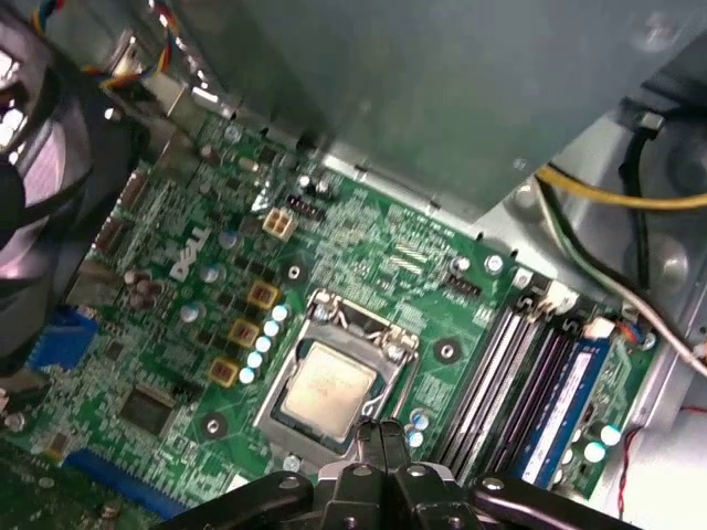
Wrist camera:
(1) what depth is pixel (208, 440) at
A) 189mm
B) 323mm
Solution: A)
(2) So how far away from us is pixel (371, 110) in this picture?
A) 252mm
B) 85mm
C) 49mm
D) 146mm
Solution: D)
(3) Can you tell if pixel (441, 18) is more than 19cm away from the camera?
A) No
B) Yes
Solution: A)
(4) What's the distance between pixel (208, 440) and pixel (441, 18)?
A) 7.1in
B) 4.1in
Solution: A)
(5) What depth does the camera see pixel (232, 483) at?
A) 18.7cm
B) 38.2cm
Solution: A)
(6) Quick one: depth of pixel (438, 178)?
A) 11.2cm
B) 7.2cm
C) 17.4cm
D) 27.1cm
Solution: C)
